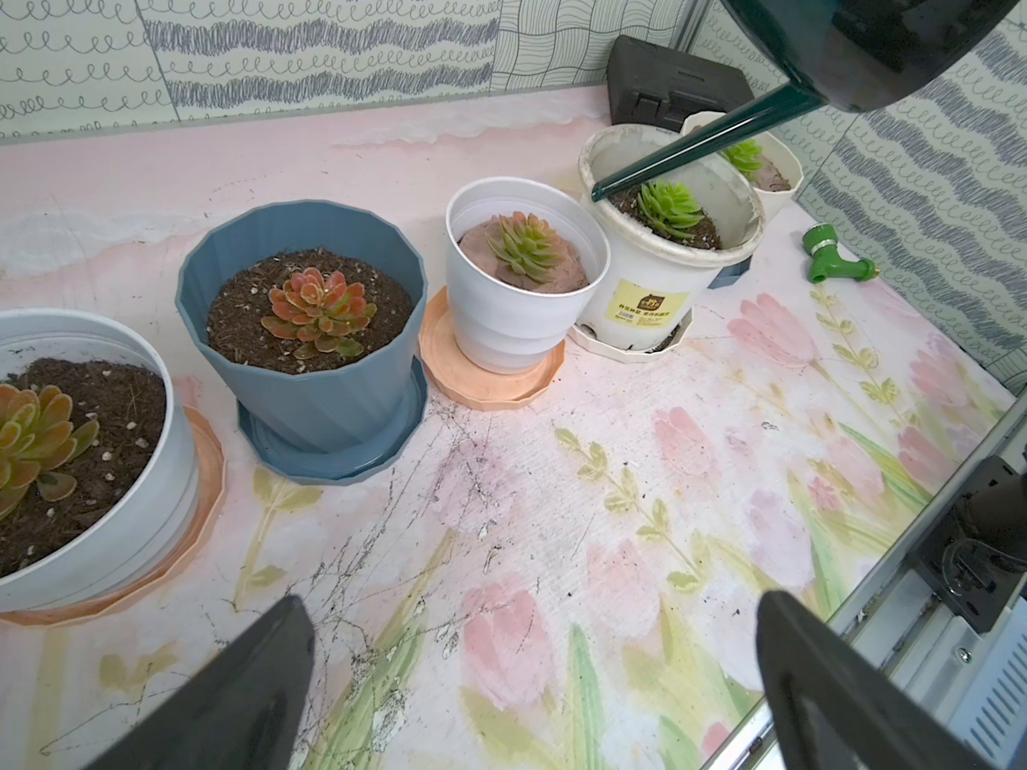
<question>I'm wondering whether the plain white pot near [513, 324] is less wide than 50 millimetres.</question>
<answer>No</answer>
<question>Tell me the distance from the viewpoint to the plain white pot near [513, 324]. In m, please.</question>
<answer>The depth is 0.344 metres.</answer>
